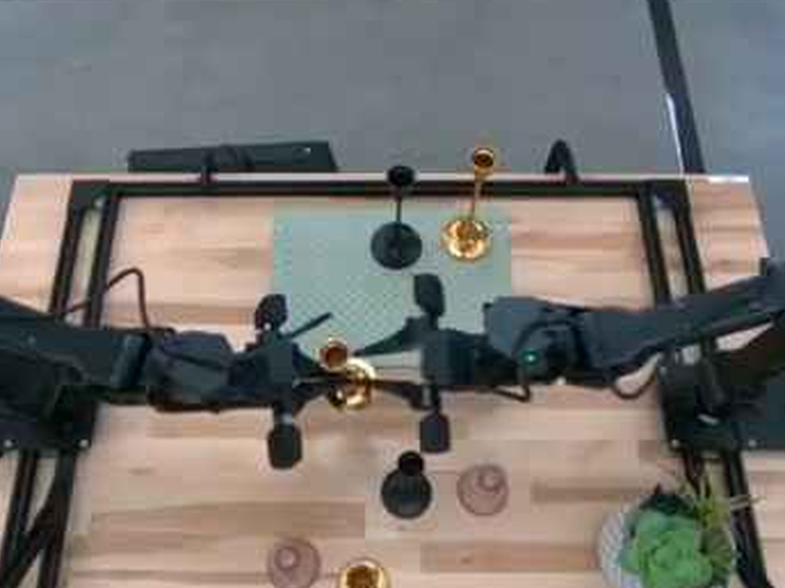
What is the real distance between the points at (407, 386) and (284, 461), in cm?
14.7
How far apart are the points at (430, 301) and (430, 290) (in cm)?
1.2
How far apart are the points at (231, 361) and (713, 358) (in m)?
0.587
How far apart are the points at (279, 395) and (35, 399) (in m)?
0.339
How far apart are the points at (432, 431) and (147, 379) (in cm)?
28.8
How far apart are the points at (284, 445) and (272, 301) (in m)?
0.154
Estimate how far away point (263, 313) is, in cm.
78.3
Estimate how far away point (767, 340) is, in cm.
81.0
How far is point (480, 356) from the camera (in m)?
0.744
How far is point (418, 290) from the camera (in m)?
0.772
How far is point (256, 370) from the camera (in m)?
0.696
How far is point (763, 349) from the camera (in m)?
0.819
